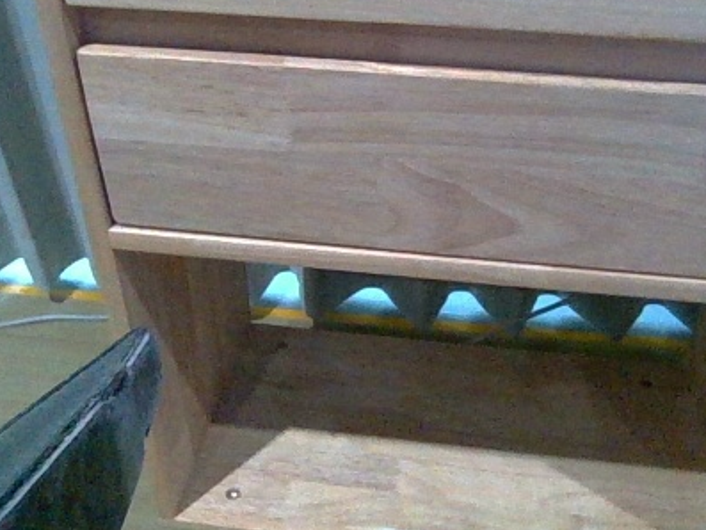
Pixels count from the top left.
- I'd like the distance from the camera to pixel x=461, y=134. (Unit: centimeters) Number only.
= 42
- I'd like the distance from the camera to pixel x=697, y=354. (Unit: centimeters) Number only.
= 85
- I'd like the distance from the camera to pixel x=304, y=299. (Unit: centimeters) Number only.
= 105
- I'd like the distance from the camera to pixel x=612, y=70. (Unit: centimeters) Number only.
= 39
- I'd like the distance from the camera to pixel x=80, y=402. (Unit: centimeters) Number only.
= 8
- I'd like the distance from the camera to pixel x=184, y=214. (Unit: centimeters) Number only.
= 49
